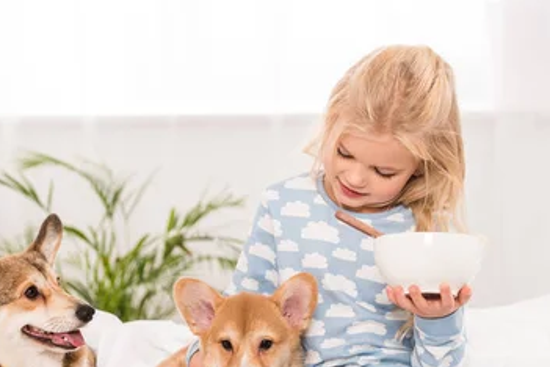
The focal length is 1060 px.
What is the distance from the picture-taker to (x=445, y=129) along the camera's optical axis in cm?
177

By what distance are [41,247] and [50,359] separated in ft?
0.59

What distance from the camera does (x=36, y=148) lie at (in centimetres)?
365

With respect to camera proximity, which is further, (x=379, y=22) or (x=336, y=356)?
(x=379, y=22)

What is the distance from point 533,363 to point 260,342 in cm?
67

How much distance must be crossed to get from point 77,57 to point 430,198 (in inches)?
82.9

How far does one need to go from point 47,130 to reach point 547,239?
1764mm

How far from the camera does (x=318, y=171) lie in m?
1.90

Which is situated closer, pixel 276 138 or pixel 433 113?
pixel 433 113

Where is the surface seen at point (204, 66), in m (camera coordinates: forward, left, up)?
(3.68, 0.24, 0.40)

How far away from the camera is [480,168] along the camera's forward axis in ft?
12.1

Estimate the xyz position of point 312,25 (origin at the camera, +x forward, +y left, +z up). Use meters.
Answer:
(3.65, -0.13, 0.54)

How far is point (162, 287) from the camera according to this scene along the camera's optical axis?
139 inches

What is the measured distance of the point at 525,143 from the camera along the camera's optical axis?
3644 millimetres

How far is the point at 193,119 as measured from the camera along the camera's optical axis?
12.0 feet

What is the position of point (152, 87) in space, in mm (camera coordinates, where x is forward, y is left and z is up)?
(3669, 422, 333)

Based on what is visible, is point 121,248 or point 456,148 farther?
point 121,248

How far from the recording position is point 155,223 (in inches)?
146

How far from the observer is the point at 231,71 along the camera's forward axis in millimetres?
3682

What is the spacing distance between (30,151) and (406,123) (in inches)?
86.4

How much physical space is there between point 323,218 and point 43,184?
2.07 metres
